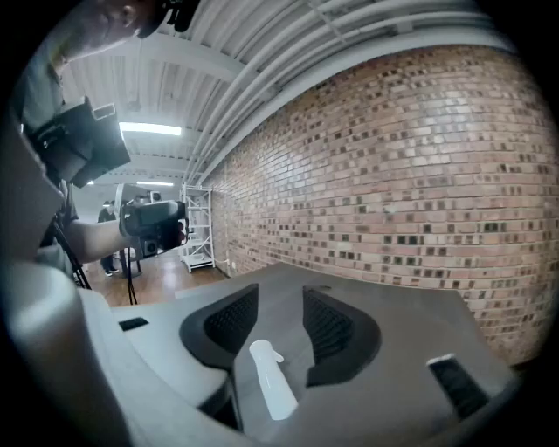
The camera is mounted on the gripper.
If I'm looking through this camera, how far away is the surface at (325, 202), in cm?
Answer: That's 92.3 cm.
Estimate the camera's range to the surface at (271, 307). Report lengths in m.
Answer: Its depth is about 0.494 m.
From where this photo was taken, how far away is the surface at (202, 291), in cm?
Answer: The surface at (202, 291) sits about 59.4 cm away.
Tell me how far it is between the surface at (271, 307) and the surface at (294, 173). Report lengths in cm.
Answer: They're about 101.9 cm apart.
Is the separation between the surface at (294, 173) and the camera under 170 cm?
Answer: Yes
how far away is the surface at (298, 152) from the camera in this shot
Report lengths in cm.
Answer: Close to 108.4 cm.
